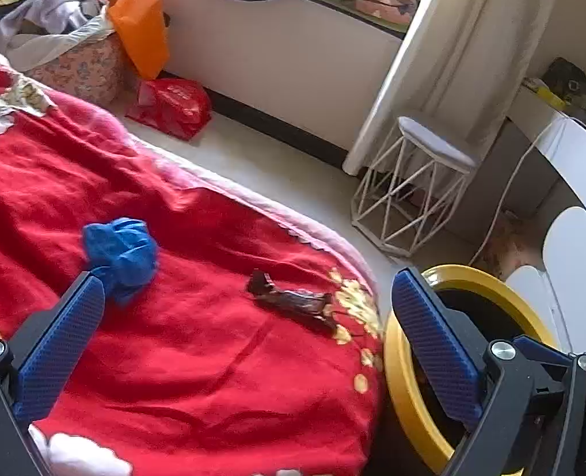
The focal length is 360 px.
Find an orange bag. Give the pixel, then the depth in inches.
140,26, 42.9 in
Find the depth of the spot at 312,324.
11.0 in
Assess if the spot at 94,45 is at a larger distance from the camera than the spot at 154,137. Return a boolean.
false
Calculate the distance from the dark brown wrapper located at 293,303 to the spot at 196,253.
3.7 in
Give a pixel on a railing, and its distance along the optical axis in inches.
not in view
